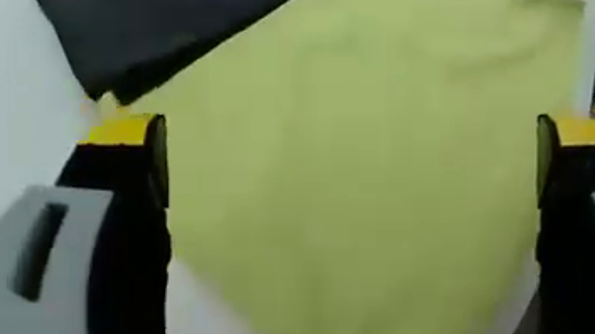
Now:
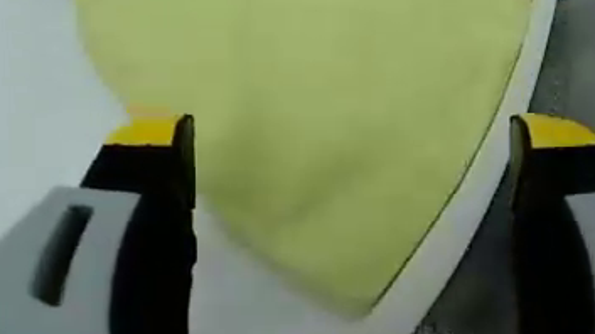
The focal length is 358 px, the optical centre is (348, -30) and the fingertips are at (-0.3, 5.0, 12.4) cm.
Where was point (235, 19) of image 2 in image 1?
[281, 175]
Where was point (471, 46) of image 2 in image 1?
[508, 184]
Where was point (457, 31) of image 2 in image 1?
[496, 170]
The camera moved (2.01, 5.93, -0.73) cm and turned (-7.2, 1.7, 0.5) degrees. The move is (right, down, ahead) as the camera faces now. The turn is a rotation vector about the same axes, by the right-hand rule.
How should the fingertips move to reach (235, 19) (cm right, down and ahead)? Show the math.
Match in image 1: (281, 175)
Lens distortion: too large to triangulate
Depth: about 17.9 cm
Right of the camera: about -5.9 cm
Down from the camera: about 2.6 cm
From the fingertips = (right, down, depth) - fingertips = (-5.9, 2.6, 17.9) - (-0.3, 5.0, 12.4) = (-5.6, -2.4, 5.5) cm
If I closed now, would that point be between the fingertips? no
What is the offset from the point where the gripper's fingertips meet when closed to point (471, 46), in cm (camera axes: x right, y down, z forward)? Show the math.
Match in image 1: (508, 184)
Lens distortion: too large to triangulate
Depth: about 19.2 cm
Right of the camera: about 7.0 cm
Down from the camera: about 4.3 cm
From the fingertips = (right, down, depth) - fingertips = (7.0, 4.3, 19.2) - (-0.3, 5.0, 12.4) = (7.3, -0.7, 6.8) cm
If I closed now, would that point be between the fingertips? no
